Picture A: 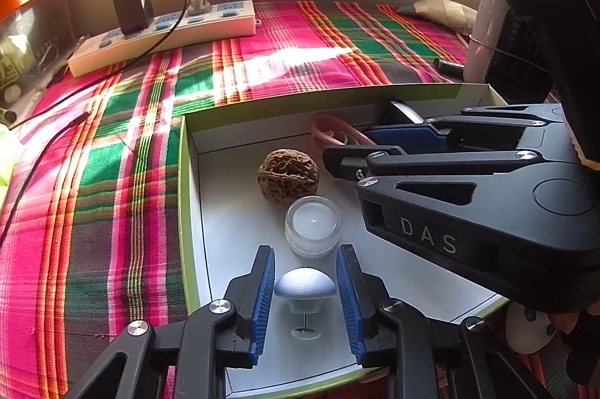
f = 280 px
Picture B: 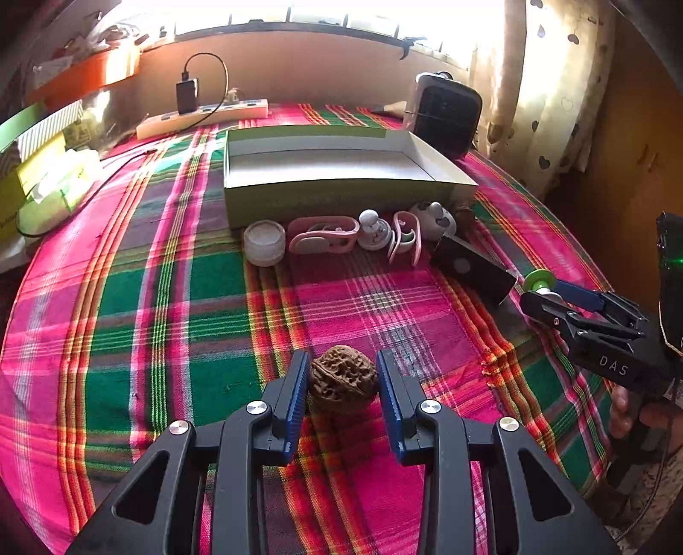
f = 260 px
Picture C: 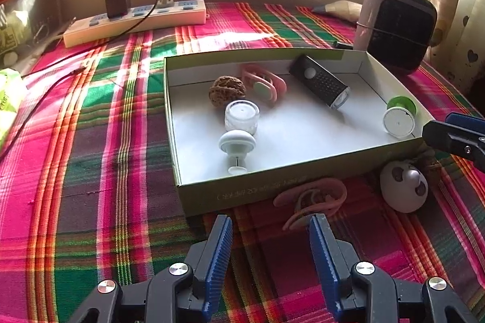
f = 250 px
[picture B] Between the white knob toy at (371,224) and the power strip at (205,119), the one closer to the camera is the white knob toy.
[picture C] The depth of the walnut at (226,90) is 19.6 centimetres.
